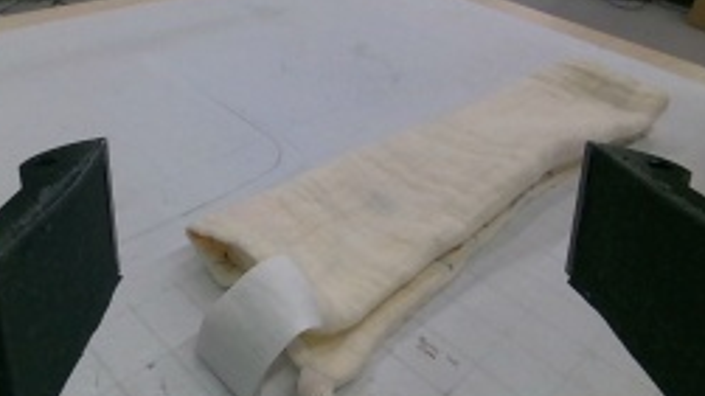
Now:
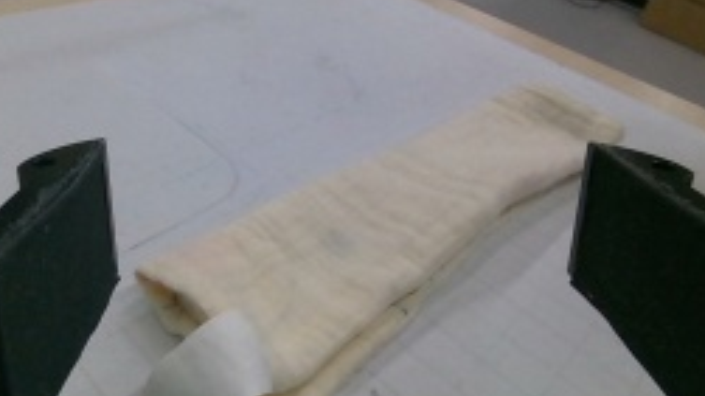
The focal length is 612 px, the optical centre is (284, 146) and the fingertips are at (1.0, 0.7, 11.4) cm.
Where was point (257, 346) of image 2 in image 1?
[305, 286]
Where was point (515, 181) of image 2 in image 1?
[556, 144]
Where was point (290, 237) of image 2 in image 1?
[334, 199]
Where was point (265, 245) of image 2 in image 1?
[310, 206]
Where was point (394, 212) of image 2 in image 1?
[435, 174]
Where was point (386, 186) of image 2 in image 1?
[427, 153]
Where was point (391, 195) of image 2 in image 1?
[432, 160]
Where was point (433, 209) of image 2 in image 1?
[475, 171]
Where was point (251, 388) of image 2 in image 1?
[301, 322]
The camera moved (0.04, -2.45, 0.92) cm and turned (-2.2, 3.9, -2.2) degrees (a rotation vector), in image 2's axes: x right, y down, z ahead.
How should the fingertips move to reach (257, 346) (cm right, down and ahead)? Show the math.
Same point in image 1: (305, 286)
Lens distortion: small
Without the rotation = (305, 286) rotated by (2.2, -3.9, 2.2) degrees = (258, 261)
Shift in y = 261 − 346 = -85 px
Pixels from centre = 261 − 146 = 115 px
Depth = (focal length × move down − pixels from centre × move ahead) / shift = (612 × (-2.45) − 115 × 0.92) / (-85) = (-1499.4 − 105.8) / (-85) = -1605.2 / (-85) = 18.9 cm
Right of the camera = (x − centre x) × depth / focal length = (257 − 284) × 18.9 / 612 = -0.8 cm
Down from the camera = (y − centre y) × depth / focal length = (346 − 146) × 18.9 / 612 = 6.2 cm
From the fingertips = (right, down, depth) − fingertips = (-0.8, 6.2, 18.9) − (1.0, 0.7, 11.4) = (-1.8, 5.5, 7.5) cm
Between the fingers? no
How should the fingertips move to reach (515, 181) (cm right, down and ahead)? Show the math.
Same point in image 1: (556, 144)
Lens distortion: small
Without the rotation = (556, 144) rotated by (2.2, -3.9, 2.2) degrees = (508, 130)
Shift in y = 130 − 181 = -51 px
Pixels from centre = 130 − 146 = -16 px
Depth = (focal length × move down − pixels from centre × move ahead) / shift = (612 × (-2.45) − (-16) × 0.92) / (-51) = (-1499.4 − (-14.72)) / (-51) = -1484.68 / (-51) = 29.1 cm
Right of the camera = (x − centre x) × depth / focal length = (515 − 284) × 29.1 / 612 = 11.0 cm
Down from the camera = (y − centre y) × depth / focal length = (181 − 146) × 29.1 / 612 = 1.7 cm
From the fingertips = (right, down, depth) − fingertips = (11.0, 1.7, 29.1) − (1.0, 0.7, 11.4) = (10.0, 1.0, 17.7) cm
Between the fingers? no
